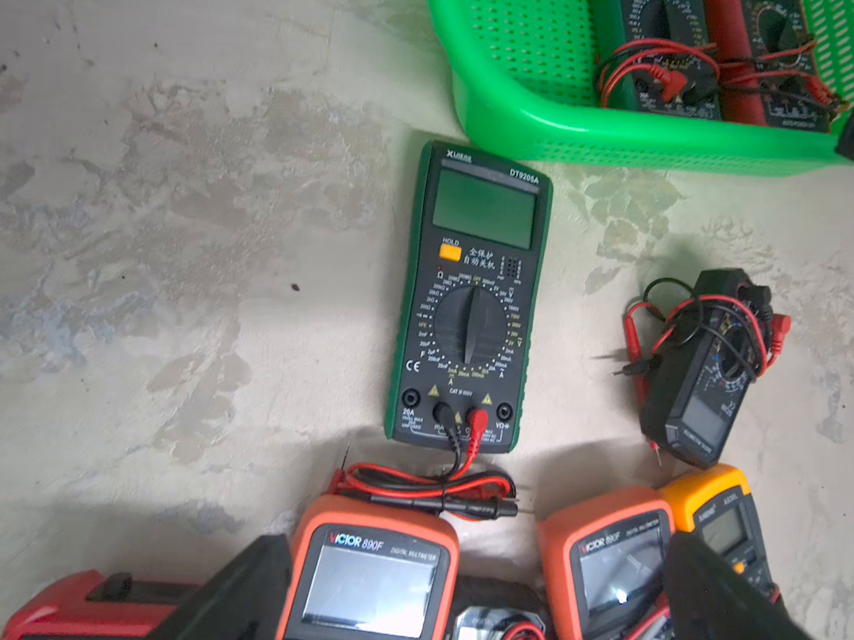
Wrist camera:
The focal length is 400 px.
Along the gripper's pointing direction, the dark green rectangular multimeter seen at (x=470, y=304) lies ahead of the fingertips by 6 inches.
